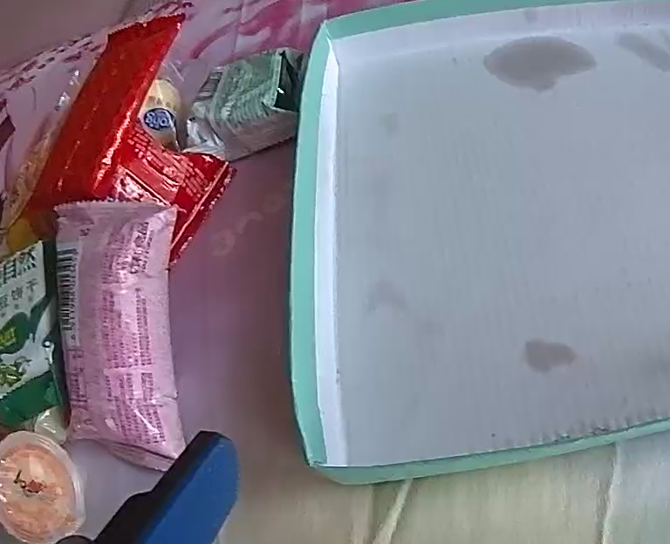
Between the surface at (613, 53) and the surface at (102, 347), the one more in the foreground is the surface at (102, 347).
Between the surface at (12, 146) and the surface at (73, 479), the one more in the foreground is the surface at (73, 479).
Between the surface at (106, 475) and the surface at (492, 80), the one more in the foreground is the surface at (106, 475).
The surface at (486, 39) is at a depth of 26.5 cm.
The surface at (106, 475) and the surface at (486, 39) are 28.2 cm apart.
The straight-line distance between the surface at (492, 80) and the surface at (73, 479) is 27.1 cm.
